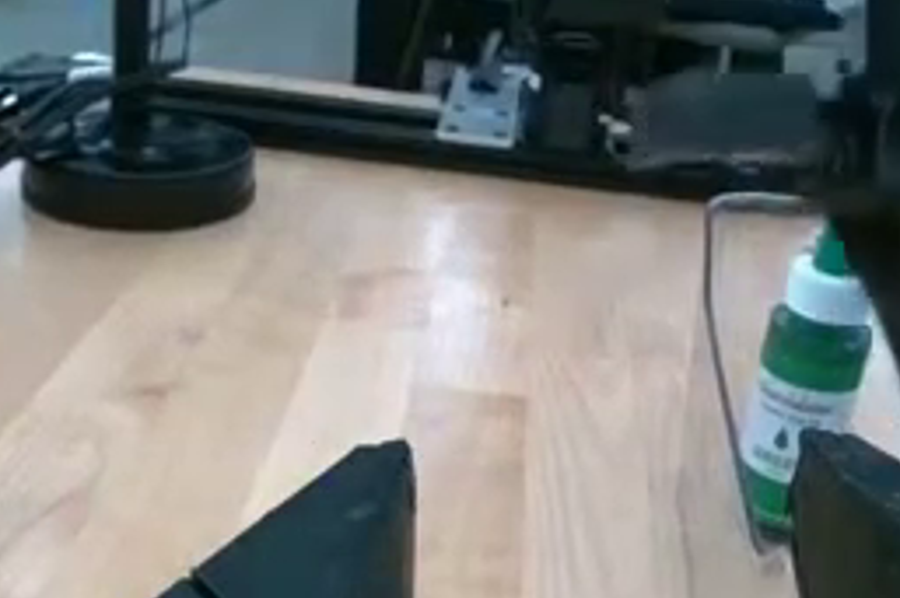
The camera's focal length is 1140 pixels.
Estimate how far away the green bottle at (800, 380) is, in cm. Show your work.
Real span: about 3.0 cm
Edge pixels: (760, 369), (857, 398)
Span in pixels = sqrt((857 - 760)^2 + (398 - 369)^2) = 101 px
Depth = focal length * real span / span in pixels = 1140 * 3.0 / 101 = 33.9 cm
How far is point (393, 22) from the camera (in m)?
1.171
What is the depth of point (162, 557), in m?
0.363
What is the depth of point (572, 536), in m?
0.397
